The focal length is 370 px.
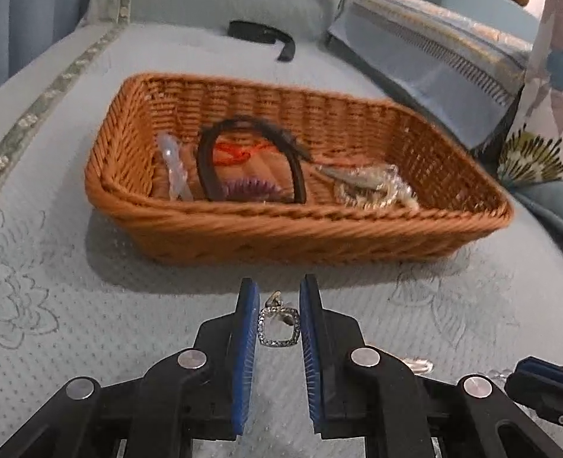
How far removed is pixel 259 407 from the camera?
6.28 inches

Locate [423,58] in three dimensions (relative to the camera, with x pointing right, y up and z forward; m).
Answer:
(0.298, 0.349, 0.659)

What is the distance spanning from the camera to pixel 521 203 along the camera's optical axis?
0.455m

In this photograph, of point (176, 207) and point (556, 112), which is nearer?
point (176, 207)

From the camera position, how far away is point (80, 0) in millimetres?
784

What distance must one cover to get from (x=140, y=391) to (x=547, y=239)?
49.1 cm

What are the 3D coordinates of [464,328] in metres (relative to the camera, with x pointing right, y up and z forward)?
(0.126, -0.071, 0.223)

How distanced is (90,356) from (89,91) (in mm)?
368

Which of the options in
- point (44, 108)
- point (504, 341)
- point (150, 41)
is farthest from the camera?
point (150, 41)

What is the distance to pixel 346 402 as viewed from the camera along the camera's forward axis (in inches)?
2.78

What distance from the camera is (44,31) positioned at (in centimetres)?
59.7

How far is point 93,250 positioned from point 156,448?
0.591 feet

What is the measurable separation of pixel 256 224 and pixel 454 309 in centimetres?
16.3

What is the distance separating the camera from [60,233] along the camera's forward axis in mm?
209

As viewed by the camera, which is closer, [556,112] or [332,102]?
[332,102]

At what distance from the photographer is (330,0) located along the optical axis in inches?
37.99

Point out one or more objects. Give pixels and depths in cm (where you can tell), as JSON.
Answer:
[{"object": "brown wicker basket", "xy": [299, 231], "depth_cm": 17.3}, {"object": "black strap", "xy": [264, 35], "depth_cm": 87.9}, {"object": "black headband", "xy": [216, 168]}, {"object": "small square rhinestone pendant", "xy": [278, 327]}]

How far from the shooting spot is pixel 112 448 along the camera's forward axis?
0.216ft
